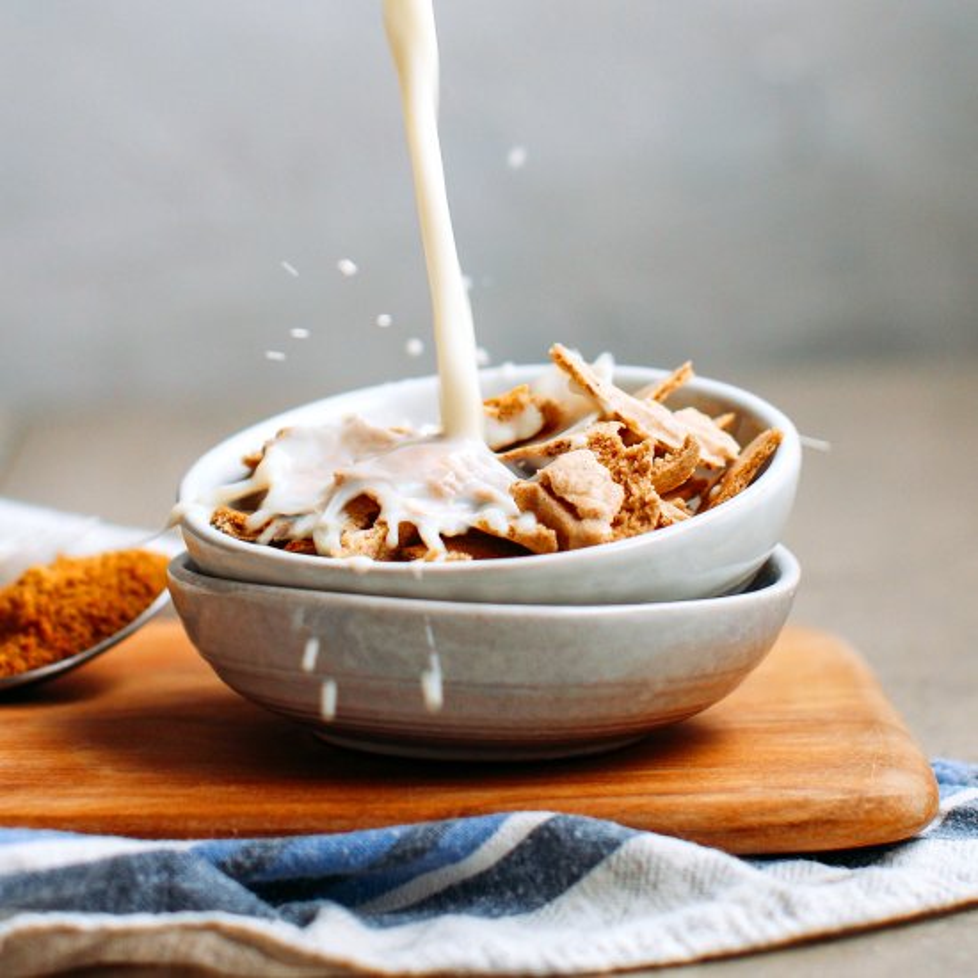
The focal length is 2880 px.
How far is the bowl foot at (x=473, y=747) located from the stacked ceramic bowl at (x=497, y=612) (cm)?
4.3 cm

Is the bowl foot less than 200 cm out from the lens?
Yes

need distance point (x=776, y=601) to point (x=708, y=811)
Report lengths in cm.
5.9 cm

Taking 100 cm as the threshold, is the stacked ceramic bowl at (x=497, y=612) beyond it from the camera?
No

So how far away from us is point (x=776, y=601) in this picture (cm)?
69.0 cm

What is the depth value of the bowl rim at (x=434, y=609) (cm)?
65.4 cm

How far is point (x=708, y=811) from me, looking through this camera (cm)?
66.0 cm

